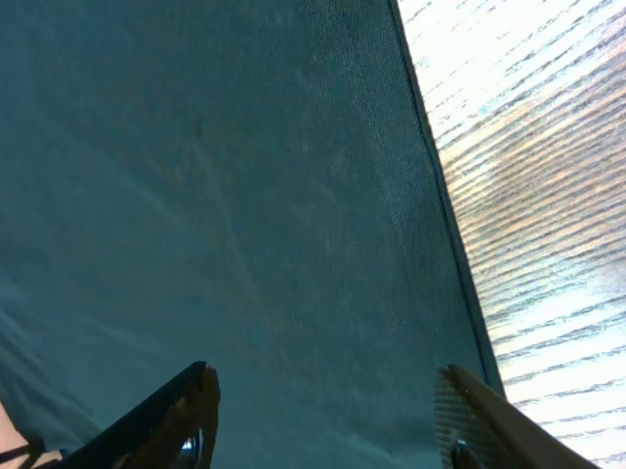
the black cloth located at (169, 190) lateral displacement (m; positive means left)	0.082
end effector to the black cloth located at (169, 190) axial (m)	0.140
